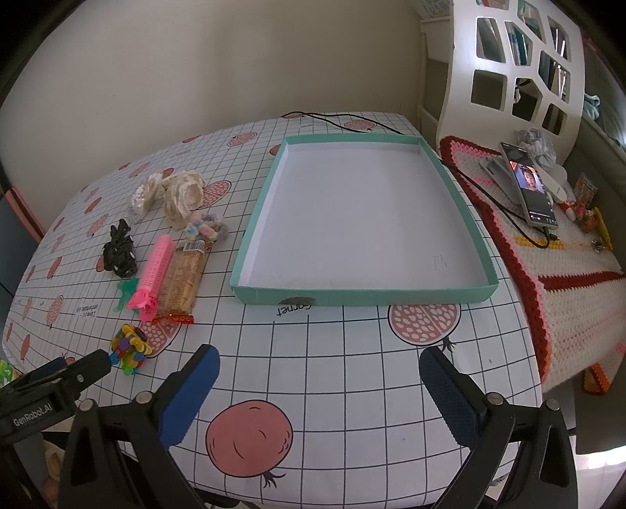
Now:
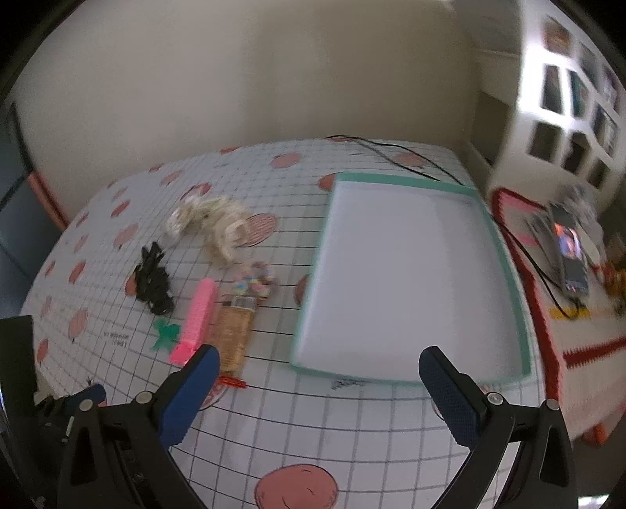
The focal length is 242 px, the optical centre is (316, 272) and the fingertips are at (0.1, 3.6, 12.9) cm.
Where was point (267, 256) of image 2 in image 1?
[220, 212]
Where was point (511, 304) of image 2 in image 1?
[467, 228]
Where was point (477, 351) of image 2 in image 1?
[434, 271]
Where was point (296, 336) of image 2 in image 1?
[238, 263]
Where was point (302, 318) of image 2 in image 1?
[245, 248]
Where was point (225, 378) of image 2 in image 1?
[175, 316]
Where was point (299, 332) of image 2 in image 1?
[242, 259]
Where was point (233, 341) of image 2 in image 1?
[182, 279]
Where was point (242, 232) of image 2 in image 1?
[197, 195]
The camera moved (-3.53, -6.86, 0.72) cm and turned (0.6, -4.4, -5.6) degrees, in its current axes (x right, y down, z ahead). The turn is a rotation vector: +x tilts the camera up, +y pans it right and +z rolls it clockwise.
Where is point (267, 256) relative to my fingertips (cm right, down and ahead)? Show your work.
In image 1: (220, 212)
Lens distortion: too large to triangulate
Depth ≈ 30.5 cm
Right of the camera = (x - centre x) × depth / focal length = (267 - 316) × 30.5 / 242 = -6.2 cm
Down from the camera = (y - centre y) × depth / focal length = (256 - 272) × 30.5 / 242 = -2.0 cm
From the fingertips = (right, down, depth) - fingertips = (-6.2, -2.0, 30.5) - (0.1, 3.6, 12.9) = (-6.3, -5.6, 17.6) cm
Between the fingers? no
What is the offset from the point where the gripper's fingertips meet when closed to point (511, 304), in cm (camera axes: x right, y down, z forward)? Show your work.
In image 1: (467, 228)
Lens distortion: too large to triangulate
Depth ≈ 20.5 cm
Right of the camera ≈ 21.9 cm
Down from the camera ≈ 3.5 cm
From the fingertips = (right, down, depth) - fingertips = (21.9, 3.5, 20.5) - (0.1, 3.6, 12.9) = (21.8, -0.1, 7.6) cm
Between the fingers? no
